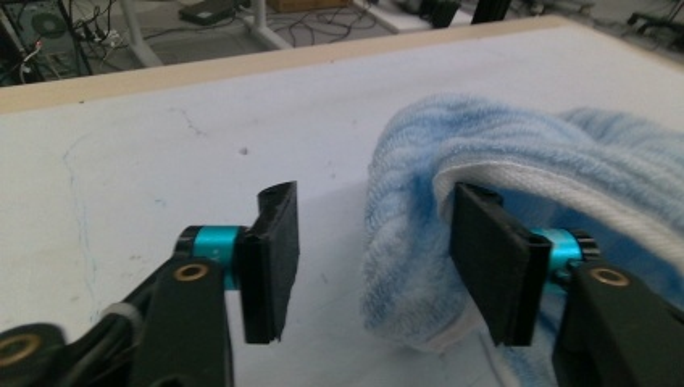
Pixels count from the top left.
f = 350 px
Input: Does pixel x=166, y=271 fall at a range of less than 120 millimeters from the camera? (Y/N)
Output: Y
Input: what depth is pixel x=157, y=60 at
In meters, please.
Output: 1.451 meters
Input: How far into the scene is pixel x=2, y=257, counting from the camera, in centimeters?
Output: 15.3 centimeters
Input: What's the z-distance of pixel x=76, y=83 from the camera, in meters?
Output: 0.254 meters
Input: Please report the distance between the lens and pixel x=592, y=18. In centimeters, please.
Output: 275.4 centimeters
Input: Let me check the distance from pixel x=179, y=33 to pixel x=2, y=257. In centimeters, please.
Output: 193.4 centimeters
